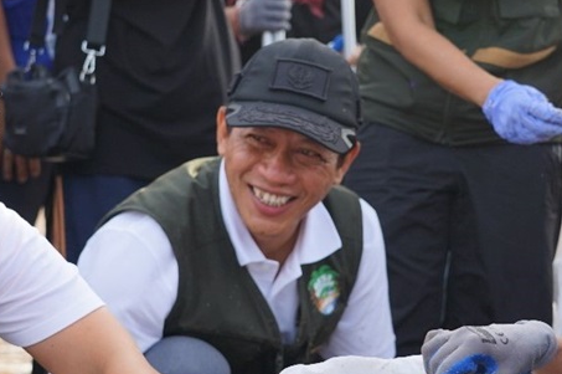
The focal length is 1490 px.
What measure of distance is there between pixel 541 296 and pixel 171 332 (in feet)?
3.22

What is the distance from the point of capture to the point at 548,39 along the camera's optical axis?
353 centimetres

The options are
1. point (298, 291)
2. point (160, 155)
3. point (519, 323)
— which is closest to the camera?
point (519, 323)

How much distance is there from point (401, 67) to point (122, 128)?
2.26ft

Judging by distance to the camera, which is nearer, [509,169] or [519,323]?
[519,323]

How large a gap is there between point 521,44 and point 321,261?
0.80 metres

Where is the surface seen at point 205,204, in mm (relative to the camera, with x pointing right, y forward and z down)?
(-155, 3050, 36)

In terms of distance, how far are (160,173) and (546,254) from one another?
0.95 meters

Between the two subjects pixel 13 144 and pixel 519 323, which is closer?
pixel 519 323

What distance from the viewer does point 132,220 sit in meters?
2.97

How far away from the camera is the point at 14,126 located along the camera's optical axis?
3481mm

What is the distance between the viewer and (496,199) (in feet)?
11.4

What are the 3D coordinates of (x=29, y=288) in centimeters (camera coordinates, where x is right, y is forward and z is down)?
(-44, 260, 18)

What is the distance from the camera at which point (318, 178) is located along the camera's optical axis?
305cm

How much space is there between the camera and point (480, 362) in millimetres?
2473

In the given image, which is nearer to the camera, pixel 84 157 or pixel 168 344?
pixel 168 344

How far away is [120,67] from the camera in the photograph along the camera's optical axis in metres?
3.61

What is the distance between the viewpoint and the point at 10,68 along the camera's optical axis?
12.4 feet

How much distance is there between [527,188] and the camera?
3.50 metres

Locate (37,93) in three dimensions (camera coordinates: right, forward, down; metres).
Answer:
(-0.57, 3.48, -0.22)

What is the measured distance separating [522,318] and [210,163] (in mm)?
863

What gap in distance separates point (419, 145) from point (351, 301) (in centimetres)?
52

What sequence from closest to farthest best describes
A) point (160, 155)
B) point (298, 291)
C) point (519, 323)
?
1. point (519, 323)
2. point (298, 291)
3. point (160, 155)
